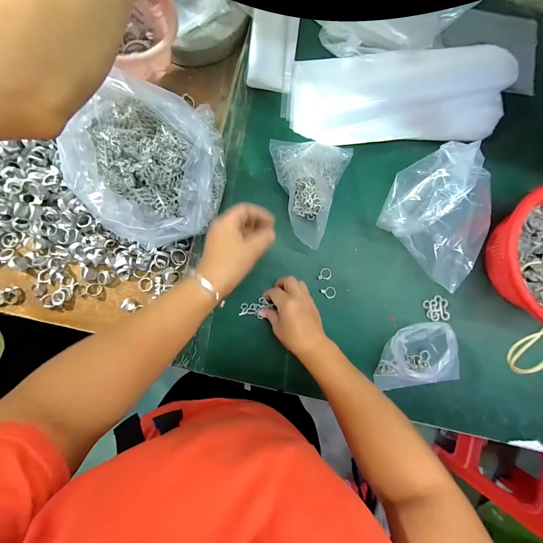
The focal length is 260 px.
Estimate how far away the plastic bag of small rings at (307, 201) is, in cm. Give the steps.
Endpoints: (312, 141), (312, 249)
Real size ≈ 18.0 cm
Apparent size = 249 − 141 = 108 px
Depth = focal length × real size / apparent size = 260 × 18.0 / 108 = 43.3 cm
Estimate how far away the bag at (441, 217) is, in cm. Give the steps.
Endpoints: (450, 141), (450, 293)
Real size ≈ 23.7 cm
Apparent size = 293 − 141 = 152 px
Depth = focal length × real size / apparent size = 260 × 23.7 / 152 = 40.5 cm
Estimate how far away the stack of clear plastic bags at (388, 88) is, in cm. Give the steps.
Endpoints: (290, 86), (517, 78)
Real size ≈ 39.4 cm
Apparent size = √((517 − 290)² + (86 − 78)²) = 227 px
Depth = focal length × real size / apparent size = 260 × 39.4 / 227 = 45.1 cm
